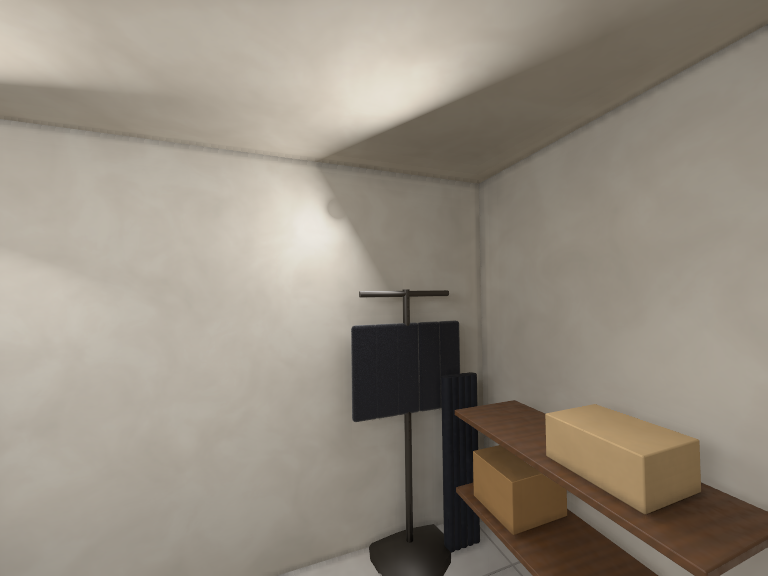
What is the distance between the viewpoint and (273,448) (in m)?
1.841

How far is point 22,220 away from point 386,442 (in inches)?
93.57

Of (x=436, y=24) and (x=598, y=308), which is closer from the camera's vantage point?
(x=436, y=24)

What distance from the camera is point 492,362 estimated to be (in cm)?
226.6

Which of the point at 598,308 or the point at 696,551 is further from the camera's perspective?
the point at 598,308

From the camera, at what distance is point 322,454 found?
76.37 inches

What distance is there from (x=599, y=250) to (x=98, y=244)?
260.0 centimetres

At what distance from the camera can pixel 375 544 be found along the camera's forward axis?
6.633ft

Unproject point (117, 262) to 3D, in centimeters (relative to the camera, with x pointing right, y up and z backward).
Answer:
(-143.0, 13.7, -160.0)

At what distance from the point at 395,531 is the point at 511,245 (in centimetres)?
216.5

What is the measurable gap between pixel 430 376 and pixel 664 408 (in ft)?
3.914

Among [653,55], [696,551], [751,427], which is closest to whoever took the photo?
[696,551]

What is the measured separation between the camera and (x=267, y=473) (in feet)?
5.991

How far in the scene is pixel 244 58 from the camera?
3.625 ft

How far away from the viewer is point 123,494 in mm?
1586

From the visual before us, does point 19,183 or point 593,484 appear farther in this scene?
point 19,183

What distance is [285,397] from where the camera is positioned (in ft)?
6.139

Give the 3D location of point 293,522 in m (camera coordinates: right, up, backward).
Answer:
(-0.568, -1.471, -1.870)

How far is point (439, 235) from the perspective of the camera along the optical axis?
2272 millimetres

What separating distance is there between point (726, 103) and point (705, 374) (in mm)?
1001

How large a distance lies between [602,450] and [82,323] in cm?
240.5

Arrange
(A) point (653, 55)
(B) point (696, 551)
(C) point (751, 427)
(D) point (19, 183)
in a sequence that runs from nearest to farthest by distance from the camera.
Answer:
(B) point (696, 551), (C) point (751, 427), (A) point (653, 55), (D) point (19, 183)

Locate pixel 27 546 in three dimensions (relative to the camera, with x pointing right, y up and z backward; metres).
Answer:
(-1.739, -1.261, -1.455)
